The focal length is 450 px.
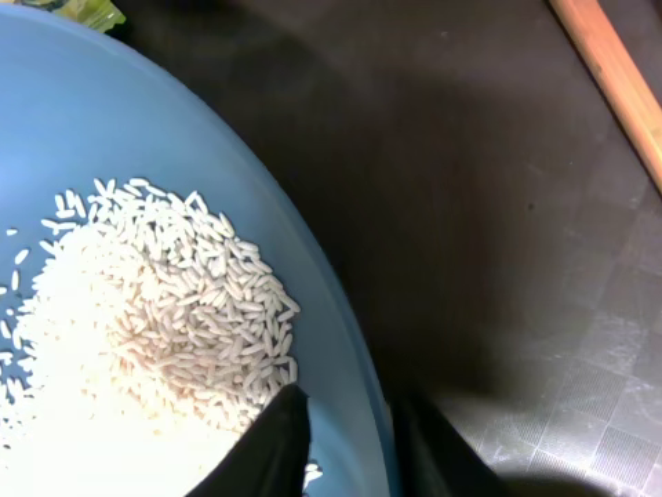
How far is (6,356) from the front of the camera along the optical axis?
0.147 m

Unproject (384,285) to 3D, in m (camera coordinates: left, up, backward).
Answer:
(-0.014, -0.010, -0.118)

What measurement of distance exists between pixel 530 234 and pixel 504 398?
4.2 centimetres

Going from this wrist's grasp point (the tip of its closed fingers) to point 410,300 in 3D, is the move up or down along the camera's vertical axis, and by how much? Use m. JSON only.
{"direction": "up", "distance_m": 0.020}

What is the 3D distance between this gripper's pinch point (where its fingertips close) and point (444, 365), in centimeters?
3.3

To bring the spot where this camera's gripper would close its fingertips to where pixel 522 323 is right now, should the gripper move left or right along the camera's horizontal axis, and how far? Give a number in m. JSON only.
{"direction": "right", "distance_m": 0.045}

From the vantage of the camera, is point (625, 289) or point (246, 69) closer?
point (625, 289)

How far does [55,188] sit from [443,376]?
124mm

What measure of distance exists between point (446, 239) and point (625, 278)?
0.042 m

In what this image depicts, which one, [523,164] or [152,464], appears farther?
[152,464]

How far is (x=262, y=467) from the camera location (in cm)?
6.8

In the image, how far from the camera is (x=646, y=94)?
0.316 feet

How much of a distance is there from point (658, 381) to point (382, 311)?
0.067 meters

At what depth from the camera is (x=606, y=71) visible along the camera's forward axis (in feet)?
0.321

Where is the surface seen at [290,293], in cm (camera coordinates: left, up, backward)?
(1.0, -1.1, -11.5)

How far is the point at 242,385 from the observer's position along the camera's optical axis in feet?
0.394

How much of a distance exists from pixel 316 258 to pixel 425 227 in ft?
0.096

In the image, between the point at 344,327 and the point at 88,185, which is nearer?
the point at 344,327

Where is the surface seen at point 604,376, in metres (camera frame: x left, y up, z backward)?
(-0.065, -0.031, -0.104)

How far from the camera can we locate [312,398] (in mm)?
114

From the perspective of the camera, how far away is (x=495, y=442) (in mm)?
112

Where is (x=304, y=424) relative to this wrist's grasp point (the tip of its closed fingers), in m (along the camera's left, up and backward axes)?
(0.008, -0.002, 0.005)

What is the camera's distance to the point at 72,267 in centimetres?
13.6

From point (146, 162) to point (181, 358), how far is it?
5.4 cm

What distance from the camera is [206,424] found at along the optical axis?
122 millimetres
